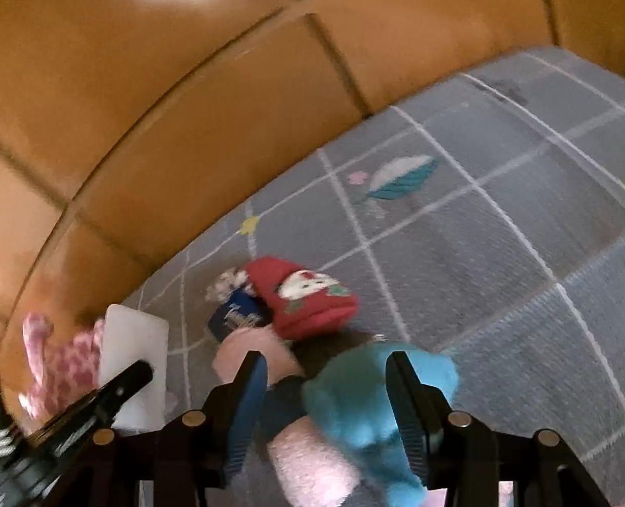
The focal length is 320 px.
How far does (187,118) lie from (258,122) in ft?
0.29

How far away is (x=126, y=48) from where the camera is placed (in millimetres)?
245

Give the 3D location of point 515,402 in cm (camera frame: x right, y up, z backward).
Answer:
(11.1, -8.0, -13.1)

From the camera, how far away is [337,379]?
136 millimetres

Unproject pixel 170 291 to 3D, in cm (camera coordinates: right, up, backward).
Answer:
(-17.9, -4.6, -36.6)

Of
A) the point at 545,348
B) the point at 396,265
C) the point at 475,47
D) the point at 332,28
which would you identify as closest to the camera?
the point at 545,348

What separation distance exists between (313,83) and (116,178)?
27.6 centimetres

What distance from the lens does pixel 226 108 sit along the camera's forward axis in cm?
33.3

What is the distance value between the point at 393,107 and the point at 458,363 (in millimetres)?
300

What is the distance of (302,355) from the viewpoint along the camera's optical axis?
22.3 cm

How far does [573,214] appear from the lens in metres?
0.17

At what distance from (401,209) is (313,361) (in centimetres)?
14.0

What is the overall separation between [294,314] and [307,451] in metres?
0.09

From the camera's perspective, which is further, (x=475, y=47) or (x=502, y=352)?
(x=475, y=47)

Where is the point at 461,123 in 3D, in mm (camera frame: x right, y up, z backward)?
(146, 133, -269)

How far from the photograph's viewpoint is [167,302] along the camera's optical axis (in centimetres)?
35.7

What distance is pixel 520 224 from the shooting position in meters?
0.19

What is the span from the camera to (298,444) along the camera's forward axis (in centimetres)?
14.2

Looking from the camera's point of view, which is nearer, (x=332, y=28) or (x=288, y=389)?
(x=288, y=389)

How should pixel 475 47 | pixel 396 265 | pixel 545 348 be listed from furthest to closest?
pixel 475 47, pixel 396 265, pixel 545 348

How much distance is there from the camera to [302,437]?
0.471 feet

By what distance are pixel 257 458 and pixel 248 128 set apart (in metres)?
0.34

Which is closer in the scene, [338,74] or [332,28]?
[332,28]
